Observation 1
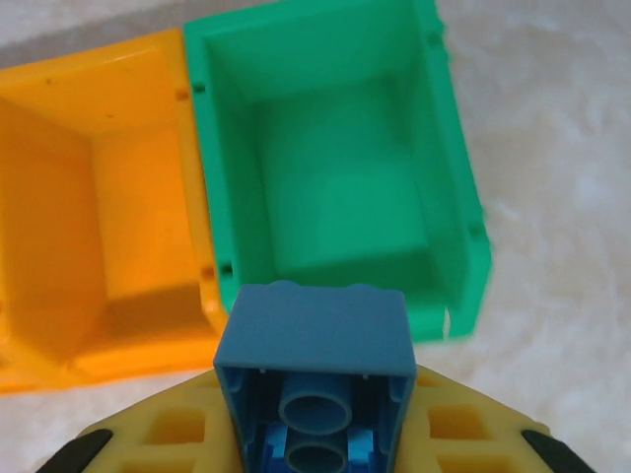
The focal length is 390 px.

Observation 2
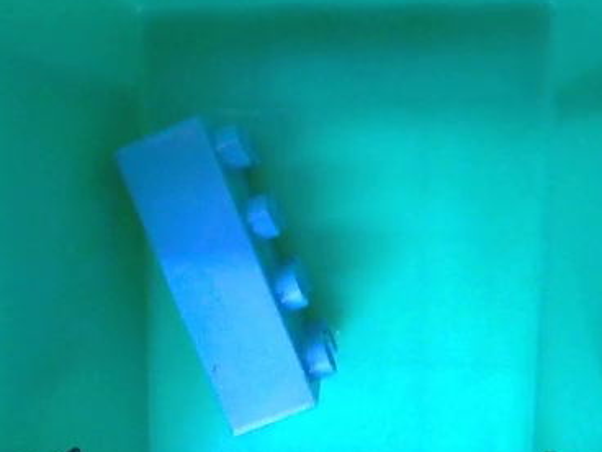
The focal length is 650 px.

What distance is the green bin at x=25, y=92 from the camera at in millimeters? 105
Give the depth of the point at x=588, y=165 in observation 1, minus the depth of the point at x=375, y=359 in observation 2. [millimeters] 76
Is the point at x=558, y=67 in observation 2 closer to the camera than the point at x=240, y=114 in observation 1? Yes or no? yes
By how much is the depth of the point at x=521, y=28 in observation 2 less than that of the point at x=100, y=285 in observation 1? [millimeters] 113
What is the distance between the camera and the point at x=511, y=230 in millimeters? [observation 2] 155
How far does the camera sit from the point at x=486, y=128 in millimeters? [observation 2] 153
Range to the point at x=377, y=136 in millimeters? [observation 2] 156
